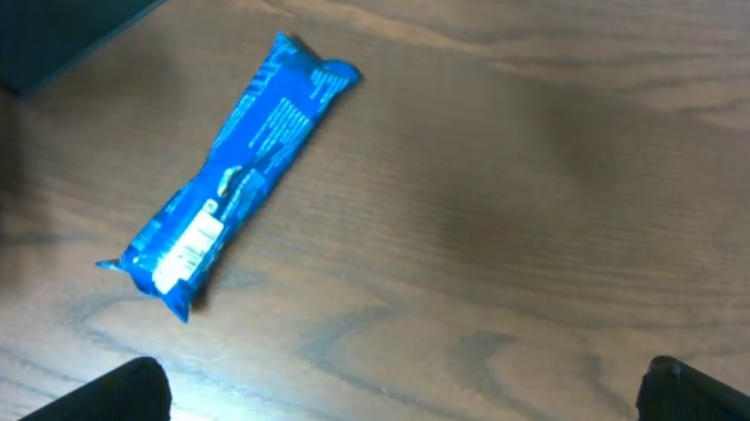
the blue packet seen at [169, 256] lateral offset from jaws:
12.4 cm left
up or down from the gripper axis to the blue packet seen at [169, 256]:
down
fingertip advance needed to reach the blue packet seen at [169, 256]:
16.1 cm
